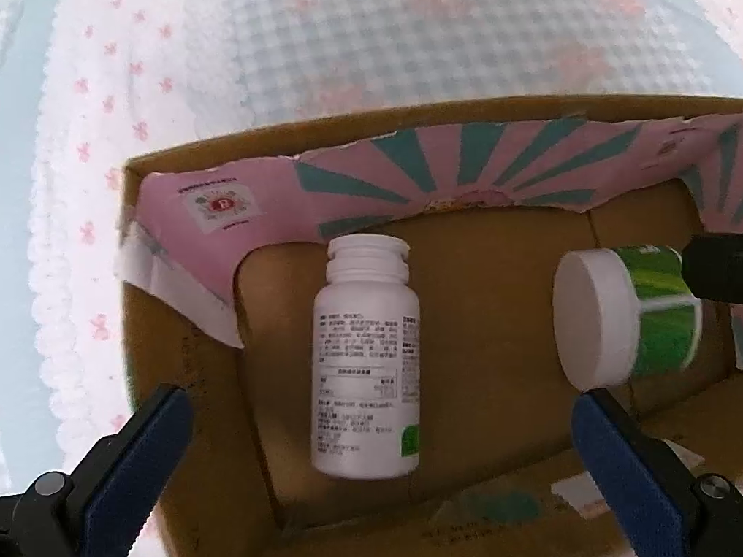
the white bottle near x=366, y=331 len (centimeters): 10.5
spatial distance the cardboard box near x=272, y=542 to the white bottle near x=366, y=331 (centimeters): 11.4
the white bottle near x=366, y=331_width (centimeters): 4.4
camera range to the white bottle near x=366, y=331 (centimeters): 18.2
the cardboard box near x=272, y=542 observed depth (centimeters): 17.9
